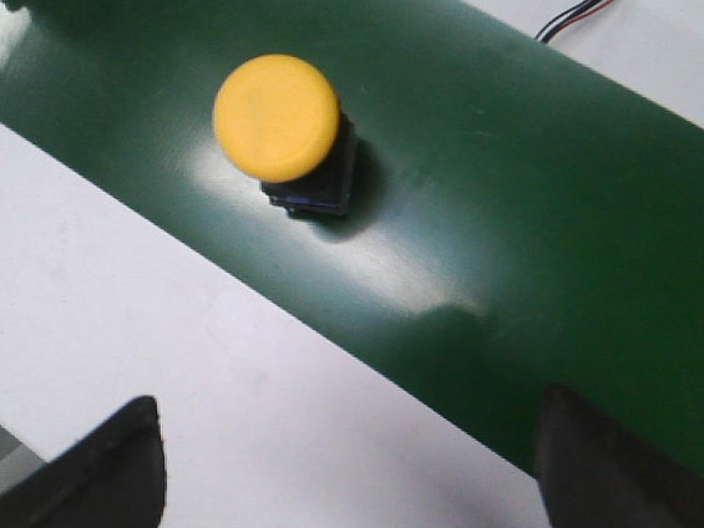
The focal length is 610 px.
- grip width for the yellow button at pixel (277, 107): 37 millimeters
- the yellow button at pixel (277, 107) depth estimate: 182 millimeters
